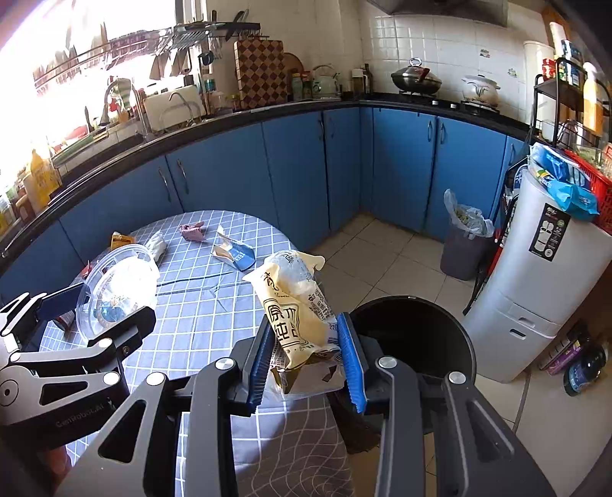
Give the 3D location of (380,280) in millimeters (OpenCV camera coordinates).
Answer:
(369, 103, 1125)

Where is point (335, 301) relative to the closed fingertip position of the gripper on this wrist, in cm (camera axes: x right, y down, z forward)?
(13.1, 15.5, 92.3)

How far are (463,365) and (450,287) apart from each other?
2.957 feet

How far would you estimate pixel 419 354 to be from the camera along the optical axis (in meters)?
0.392

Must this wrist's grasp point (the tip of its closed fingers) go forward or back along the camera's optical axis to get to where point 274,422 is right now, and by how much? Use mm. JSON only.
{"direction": "forward", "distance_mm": 46}

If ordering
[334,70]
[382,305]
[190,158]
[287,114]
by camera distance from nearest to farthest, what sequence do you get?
1. [382,305]
2. [190,158]
3. [287,114]
4. [334,70]

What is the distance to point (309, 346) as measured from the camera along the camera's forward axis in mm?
98

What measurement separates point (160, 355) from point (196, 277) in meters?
0.138

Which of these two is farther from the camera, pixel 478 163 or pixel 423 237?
pixel 423 237

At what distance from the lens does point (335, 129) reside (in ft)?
3.481

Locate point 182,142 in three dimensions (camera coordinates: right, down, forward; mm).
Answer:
(-377, -356, 581)

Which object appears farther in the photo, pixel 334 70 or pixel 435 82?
pixel 334 70

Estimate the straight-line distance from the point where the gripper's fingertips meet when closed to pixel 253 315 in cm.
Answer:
16.3

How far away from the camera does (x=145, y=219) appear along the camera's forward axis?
22.90 inches

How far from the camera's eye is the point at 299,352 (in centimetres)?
9.4

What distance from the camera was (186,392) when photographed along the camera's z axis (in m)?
0.064

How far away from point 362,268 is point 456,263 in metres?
0.505

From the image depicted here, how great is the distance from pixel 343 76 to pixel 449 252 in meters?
1.343

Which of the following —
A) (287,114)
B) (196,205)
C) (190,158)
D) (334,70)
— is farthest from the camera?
(334,70)

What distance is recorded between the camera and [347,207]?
4.715ft

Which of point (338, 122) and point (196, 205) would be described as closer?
point (196, 205)

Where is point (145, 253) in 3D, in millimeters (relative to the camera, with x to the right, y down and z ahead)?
(-128, -5, 155)

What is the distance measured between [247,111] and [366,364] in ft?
3.278

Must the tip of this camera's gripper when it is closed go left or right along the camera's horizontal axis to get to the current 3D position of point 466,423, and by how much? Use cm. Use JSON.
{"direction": "right", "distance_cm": 4.4}

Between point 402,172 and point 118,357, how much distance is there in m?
1.408

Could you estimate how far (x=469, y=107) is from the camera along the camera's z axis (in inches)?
35.27

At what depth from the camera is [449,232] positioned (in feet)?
3.288
